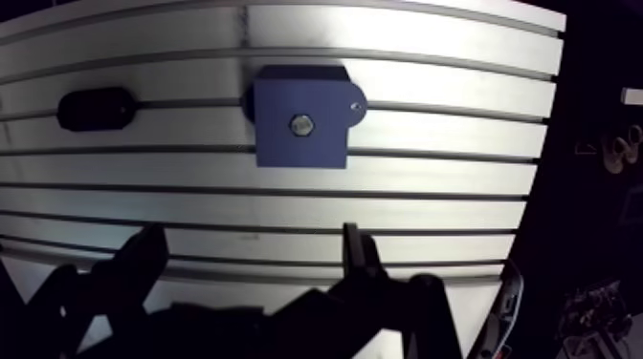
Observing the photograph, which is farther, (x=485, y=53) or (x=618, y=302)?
(x=618, y=302)

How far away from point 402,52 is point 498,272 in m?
0.327

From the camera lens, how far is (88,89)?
0.335 m

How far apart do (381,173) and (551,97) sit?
0.703ft

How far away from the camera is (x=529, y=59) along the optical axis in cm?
31.7

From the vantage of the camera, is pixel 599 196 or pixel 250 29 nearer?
pixel 250 29

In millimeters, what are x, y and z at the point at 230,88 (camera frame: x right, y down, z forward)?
(-85, -98, 339)

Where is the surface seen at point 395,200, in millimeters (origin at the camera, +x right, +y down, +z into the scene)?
(86, 13, 400)

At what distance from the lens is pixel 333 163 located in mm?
301

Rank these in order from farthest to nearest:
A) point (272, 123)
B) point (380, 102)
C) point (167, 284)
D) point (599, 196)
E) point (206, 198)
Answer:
1. point (599, 196)
2. point (167, 284)
3. point (206, 198)
4. point (380, 102)
5. point (272, 123)

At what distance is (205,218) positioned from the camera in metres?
0.412

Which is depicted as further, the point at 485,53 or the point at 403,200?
the point at 403,200

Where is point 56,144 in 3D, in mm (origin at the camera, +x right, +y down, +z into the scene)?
(-320, -55, 365)

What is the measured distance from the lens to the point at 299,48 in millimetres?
327

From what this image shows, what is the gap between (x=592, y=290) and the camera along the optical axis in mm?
1722

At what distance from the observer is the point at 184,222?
1.382 ft

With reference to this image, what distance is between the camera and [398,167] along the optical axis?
38.0 cm

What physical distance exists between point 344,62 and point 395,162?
0.118 meters

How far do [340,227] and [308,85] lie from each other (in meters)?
0.193

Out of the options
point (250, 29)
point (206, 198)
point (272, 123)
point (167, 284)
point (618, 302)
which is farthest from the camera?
point (618, 302)

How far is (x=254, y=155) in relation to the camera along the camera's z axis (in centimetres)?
37.5

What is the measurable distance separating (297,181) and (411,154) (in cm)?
12.5

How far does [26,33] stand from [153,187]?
256mm
